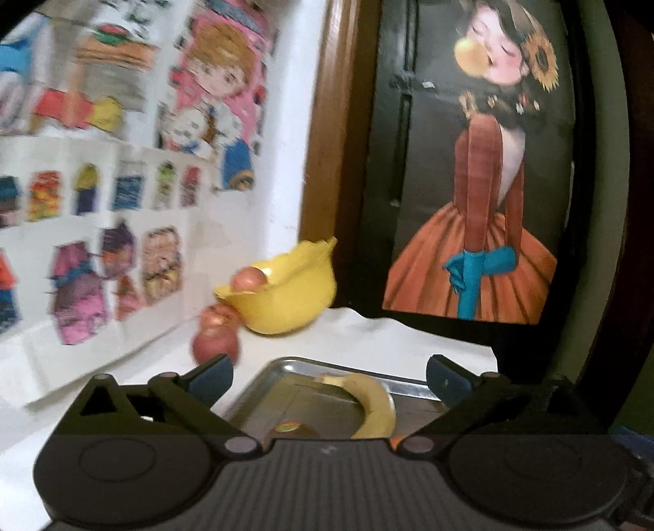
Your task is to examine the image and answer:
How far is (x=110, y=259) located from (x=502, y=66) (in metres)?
1.087

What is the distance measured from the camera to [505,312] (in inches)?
34.66

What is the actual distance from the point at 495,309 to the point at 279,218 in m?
0.723

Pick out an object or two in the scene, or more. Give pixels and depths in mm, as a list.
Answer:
- metal tray [294, 368]: 404 mm
- orange dress [470, 184]: 769 mm
- red apple [249, 280]: 496 mm
- yellow bowl [286, 302]: 436 mm
- stickered dark fruit [290, 429]: 243 mm

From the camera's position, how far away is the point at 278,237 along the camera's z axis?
2.164 feet

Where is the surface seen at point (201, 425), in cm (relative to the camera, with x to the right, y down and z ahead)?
(-3.3, 3.6, 6.5)

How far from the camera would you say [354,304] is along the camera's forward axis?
0.901m

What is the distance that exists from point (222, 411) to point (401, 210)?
26.87 inches

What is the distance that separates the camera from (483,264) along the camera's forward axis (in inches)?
32.90

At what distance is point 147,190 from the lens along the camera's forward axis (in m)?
0.320

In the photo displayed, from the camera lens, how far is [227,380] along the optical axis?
0.413ft

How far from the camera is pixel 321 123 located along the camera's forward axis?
0.565 metres

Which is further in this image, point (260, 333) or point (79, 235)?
point (260, 333)

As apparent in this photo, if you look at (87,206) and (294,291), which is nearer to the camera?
(87,206)

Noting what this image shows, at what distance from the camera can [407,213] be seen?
804 mm

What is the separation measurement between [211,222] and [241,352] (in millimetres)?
214

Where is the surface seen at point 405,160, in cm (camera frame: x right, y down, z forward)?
(20.3, -33.6, 76.1)
